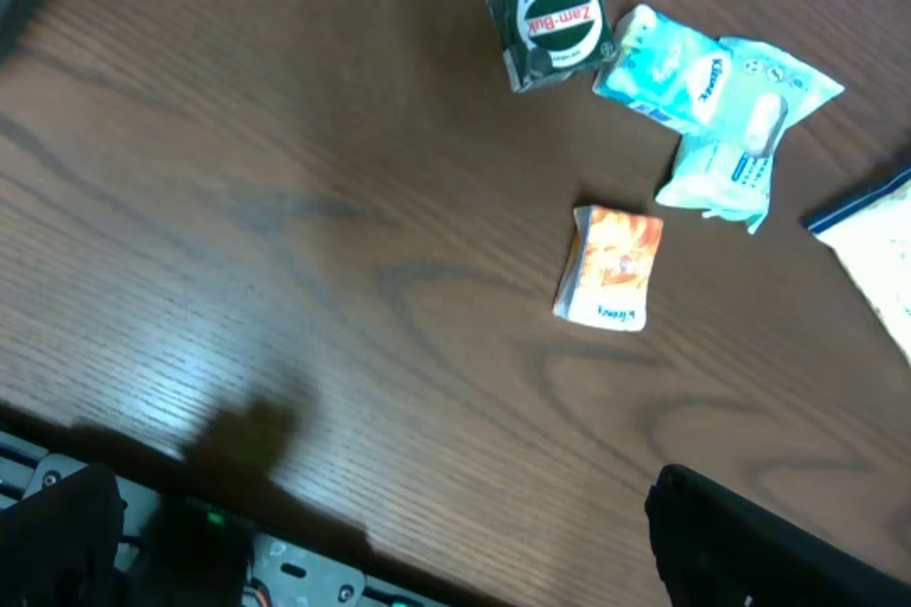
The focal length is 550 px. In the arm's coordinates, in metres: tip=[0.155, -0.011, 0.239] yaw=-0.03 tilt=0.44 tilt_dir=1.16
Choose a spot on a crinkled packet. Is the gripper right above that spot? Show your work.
Crinkled packet: at (618, 238)
Going straight down, the gripper lands at: (309, 336)
Error right in the image: about 0.185 m
Error up in the image: about 0.063 m
Image right, in the arm's axes = (cos(yaw), sin(yaw)) = (cos(-0.03), sin(-0.03)) = (1.000, -0.030)
Image up, in the arm's axes = (-sin(yaw), cos(yaw)) = (0.030, 1.000)
Move = error right * image right + error up * image up = 0.185 * (1.000, -0.030) + 0.063 * (0.030, 1.000) = (0.187, 0.057) m
New position = tip + move = (0.155, -0.011) + (0.187, 0.057) = (0.342, 0.046) m
Distance to move = sqrt(0.187^2 + 0.057^2) = 0.195 m
Lined up (within 0.02 m)? 0.195 >= 0.02, so no
